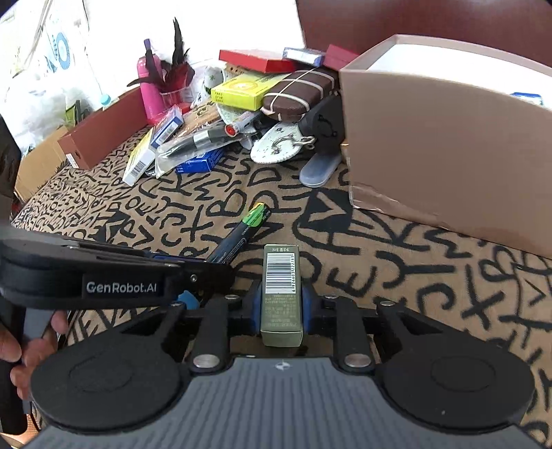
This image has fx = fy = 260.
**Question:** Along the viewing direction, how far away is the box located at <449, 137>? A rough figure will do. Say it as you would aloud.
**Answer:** twelve centimetres

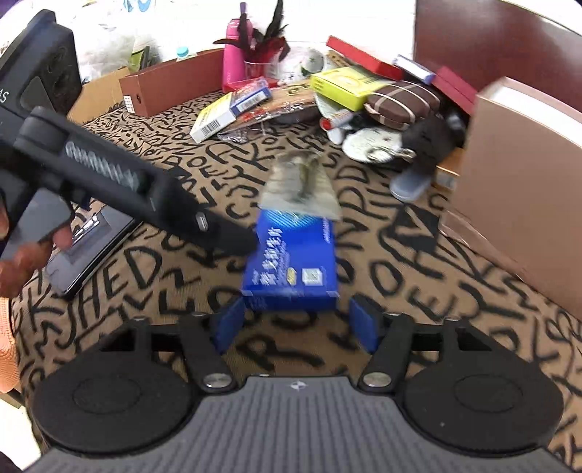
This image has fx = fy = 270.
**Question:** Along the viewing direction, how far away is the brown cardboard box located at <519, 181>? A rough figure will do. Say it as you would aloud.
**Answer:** thirteen centimetres

